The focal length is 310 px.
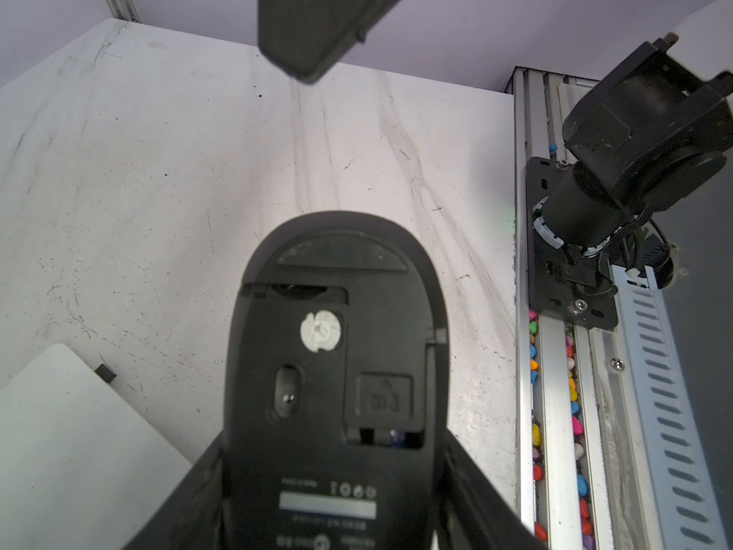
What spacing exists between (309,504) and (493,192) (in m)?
0.367

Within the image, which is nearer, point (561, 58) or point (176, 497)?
point (176, 497)

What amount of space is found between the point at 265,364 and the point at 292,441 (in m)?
0.018

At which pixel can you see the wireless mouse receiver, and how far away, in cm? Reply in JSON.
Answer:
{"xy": [105, 374], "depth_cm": 22.1}

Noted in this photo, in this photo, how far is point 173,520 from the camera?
59mm

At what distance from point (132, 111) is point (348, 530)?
0.518 m

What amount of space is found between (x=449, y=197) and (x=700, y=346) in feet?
0.814

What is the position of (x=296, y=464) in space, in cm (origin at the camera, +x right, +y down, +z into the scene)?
(-1.7, 4.3, 7.3)

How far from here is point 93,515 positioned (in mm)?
178

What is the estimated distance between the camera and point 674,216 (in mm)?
377

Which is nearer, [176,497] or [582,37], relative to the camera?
[176,497]

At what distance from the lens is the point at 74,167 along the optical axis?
0.329 meters

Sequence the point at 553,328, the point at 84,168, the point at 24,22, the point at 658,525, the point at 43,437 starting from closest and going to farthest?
the point at 43,437 → the point at 658,525 → the point at 553,328 → the point at 84,168 → the point at 24,22

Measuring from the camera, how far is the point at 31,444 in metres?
0.192

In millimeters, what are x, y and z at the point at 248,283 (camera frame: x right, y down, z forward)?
(-33, 2, 82)

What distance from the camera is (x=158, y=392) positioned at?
225 mm

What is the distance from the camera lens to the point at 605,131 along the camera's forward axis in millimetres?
240

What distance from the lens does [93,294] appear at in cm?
25.7
